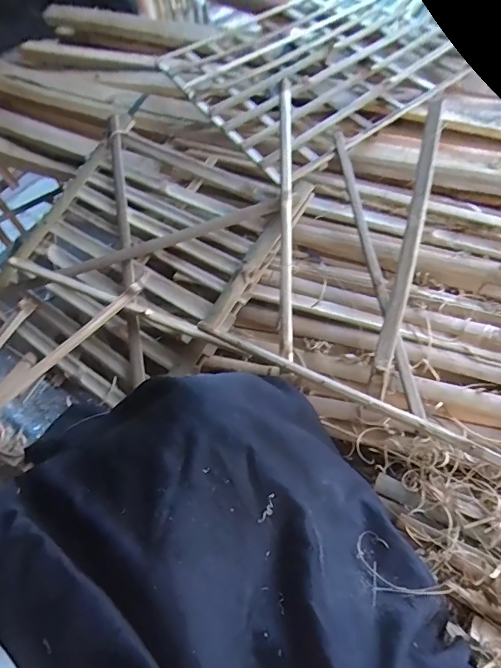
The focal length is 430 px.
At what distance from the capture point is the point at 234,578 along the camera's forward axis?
0.388 meters

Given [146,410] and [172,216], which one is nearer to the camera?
[146,410]

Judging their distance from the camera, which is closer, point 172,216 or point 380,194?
point 380,194

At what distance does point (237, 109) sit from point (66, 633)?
38.17 inches

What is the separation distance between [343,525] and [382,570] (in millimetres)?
56

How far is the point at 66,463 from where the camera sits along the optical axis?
1.551 ft

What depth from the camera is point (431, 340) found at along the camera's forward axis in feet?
2.008

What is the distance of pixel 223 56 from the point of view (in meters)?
1.053

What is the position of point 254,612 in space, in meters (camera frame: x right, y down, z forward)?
(0.003, 0.254, 0.389)

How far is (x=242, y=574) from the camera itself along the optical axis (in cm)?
39.4

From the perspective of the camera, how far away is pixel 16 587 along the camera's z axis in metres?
0.382

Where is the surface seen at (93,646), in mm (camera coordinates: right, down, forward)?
(-124, 246, 335)

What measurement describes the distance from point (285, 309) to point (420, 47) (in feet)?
2.472

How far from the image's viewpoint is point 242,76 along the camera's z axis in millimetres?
994

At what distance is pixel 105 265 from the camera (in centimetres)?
78.6

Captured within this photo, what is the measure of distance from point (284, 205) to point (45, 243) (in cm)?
50.6

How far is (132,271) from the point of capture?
2.587 ft

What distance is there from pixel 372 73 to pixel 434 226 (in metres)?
0.438

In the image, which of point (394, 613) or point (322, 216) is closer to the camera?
point (394, 613)

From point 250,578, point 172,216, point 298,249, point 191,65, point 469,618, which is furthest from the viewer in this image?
point 191,65

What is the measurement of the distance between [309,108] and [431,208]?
353 millimetres

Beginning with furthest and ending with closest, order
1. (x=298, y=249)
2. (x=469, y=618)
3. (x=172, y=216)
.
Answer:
(x=172, y=216)
(x=298, y=249)
(x=469, y=618)

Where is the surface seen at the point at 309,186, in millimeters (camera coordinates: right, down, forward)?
(102, -256, 741)
